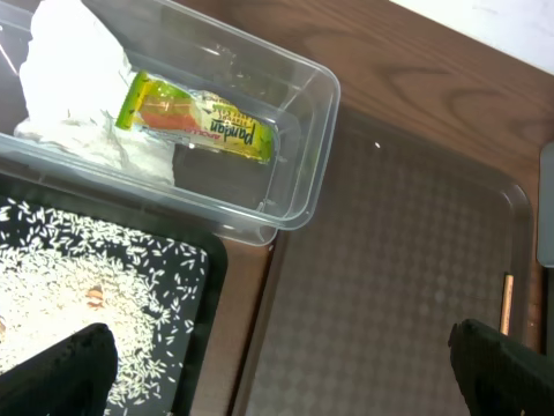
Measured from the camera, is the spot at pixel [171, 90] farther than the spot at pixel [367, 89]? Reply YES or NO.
NO.
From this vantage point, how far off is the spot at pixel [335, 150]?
Around 39.9cm.
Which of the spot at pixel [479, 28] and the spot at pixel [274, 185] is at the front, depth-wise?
The spot at pixel [274, 185].
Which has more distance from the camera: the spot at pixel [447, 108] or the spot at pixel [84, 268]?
The spot at pixel [447, 108].
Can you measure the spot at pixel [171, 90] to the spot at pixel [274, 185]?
Around 12.6cm.
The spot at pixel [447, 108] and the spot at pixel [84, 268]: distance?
Around 43.6cm.
